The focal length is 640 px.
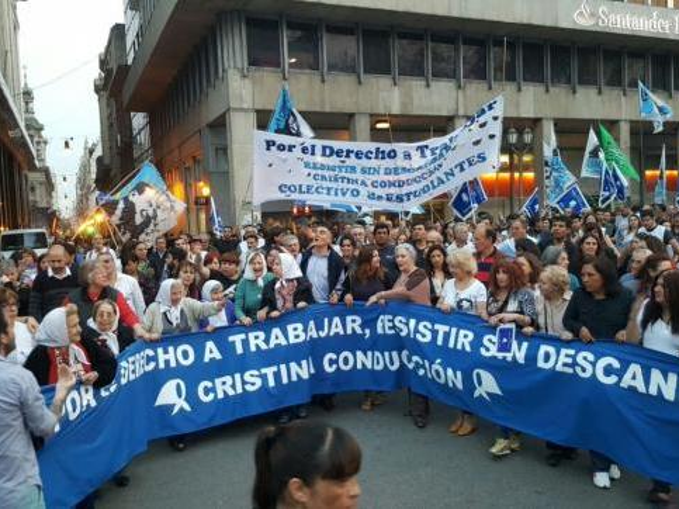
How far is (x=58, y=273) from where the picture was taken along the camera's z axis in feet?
22.1

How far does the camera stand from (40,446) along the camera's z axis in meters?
4.11

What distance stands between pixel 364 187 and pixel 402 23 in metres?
18.3

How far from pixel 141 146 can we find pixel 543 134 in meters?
32.6

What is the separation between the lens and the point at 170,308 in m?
6.56

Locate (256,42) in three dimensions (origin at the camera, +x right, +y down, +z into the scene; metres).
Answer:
(-3.07, -7.83, 23.63)

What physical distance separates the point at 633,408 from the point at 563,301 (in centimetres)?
119

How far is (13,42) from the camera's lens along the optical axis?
206 feet

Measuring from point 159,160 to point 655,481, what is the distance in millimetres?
39074

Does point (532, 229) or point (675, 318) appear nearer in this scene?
point (675, 318)

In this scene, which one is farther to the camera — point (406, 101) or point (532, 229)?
point (406, 101)

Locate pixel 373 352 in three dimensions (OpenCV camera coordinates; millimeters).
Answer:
(367, 1059, 6883)

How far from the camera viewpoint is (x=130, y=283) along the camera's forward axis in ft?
22.0

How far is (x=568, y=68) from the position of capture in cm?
2923

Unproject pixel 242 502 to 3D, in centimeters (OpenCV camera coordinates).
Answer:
(-74, 190, 489)

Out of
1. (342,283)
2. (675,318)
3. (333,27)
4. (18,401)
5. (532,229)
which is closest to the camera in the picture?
(18,401)

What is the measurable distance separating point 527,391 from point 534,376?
0.16 metres

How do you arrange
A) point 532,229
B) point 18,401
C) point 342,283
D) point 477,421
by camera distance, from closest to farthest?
point 18,401
point 477,421
point 342,283
point 532,229

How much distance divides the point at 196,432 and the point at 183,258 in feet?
9.84

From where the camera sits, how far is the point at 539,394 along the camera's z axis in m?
5.31

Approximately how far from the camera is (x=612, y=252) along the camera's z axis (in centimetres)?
829

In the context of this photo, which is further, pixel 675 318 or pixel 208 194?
pixel 208 194

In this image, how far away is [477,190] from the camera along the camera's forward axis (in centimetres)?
1167
